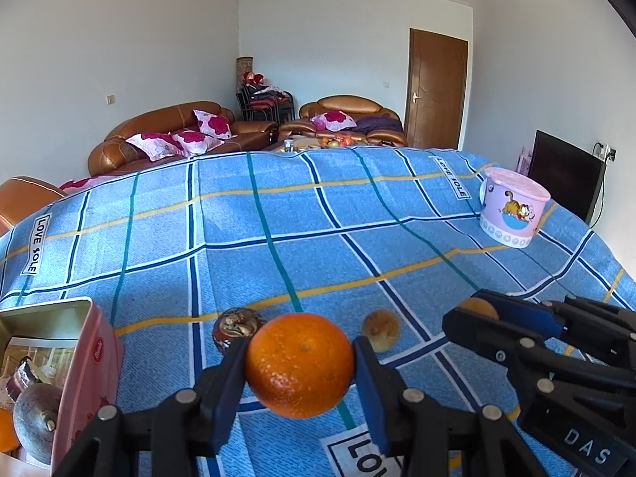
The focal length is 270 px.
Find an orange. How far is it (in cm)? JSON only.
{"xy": [298, 360], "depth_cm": 9.9}
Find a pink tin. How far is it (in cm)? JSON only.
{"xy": [514, 201], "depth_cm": 25.3}
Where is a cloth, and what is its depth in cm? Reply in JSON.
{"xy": [176, 243], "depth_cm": 26.0}
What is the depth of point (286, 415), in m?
0.099
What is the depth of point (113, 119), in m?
1.817
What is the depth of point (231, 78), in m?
3.292
